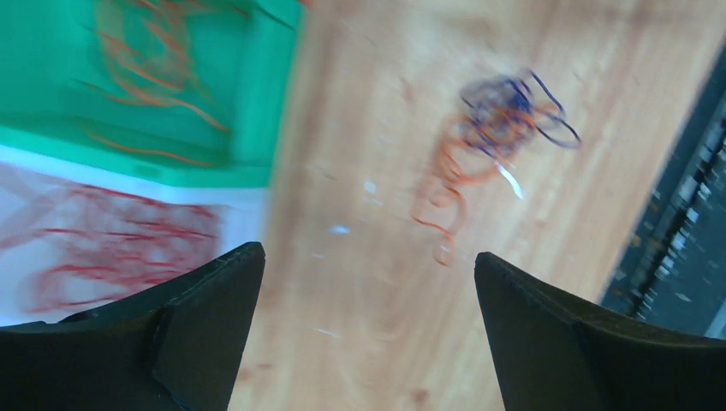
> Compute the depth of the spot at pixel (36,24) in camera coordinates. Tell me briefly.
238 mm, roughly.
> What distance is the spot at pixel (659,342) from the camera at? Tell me briefly.
62 mm or so.
> The spot at pixel (134,167) and the spot at pixel (675,229): which of them is farther from the lens? Tell me briefly.
My answer is the spot at pixel (675,229).
> What is the depth value of the spot at pixel (613,68)? Tell me briefly.
Roughly 264 mm.
> From this vantage point, how far off is the spot at pixel (426,278)? Tell me briefly.
306 mm from the camera.
> For this image, determine the depth of the spot at pixel (687,49). Tell me briefly.
Close to 260 mm.
